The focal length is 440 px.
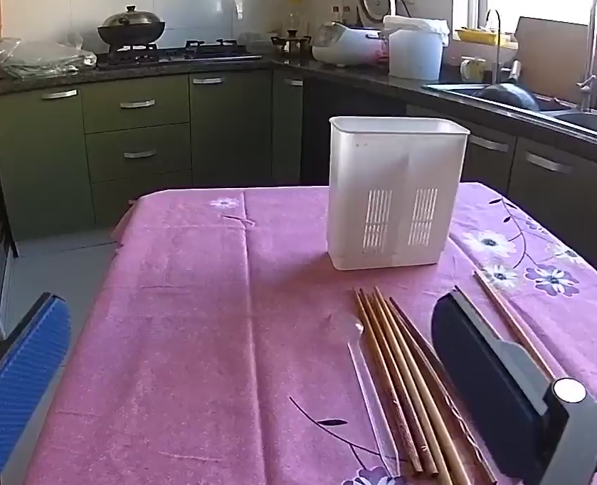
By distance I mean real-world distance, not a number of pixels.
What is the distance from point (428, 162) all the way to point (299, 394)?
0.258m

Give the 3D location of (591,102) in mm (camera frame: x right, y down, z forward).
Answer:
(933, -386, 1096)

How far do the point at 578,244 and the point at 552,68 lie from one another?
29.45 inches

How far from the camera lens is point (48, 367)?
95mm

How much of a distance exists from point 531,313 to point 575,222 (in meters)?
0.565

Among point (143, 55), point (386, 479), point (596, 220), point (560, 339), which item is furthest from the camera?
point (143, 55)

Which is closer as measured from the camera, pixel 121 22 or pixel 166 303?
pixel 166 303

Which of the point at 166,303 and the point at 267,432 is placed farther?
the point at 166,303

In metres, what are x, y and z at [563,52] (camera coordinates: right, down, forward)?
(0.926, -0.595, 1.191)

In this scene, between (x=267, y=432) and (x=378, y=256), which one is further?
(x=378, y=256)

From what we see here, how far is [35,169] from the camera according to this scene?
5.142ft

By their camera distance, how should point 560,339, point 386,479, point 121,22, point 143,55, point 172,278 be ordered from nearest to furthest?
point 386,479 → point 560,339 → point 172,278 → point 121,22 → point 143,55

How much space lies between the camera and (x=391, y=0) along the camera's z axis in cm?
157.0

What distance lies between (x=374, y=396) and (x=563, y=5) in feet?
5.402

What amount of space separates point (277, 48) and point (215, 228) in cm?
187.7

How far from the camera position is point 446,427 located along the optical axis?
0.955ft

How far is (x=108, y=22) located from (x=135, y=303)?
5.633 feet

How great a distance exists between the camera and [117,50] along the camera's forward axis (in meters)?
1.757

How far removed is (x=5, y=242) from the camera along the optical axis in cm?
158.5

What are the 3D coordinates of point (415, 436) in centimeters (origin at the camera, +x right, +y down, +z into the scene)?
(8.5, 14.1, 28.5)

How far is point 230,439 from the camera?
0.280 m

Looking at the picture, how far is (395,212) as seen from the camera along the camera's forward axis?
0.453 m

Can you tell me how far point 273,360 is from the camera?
0.356 m
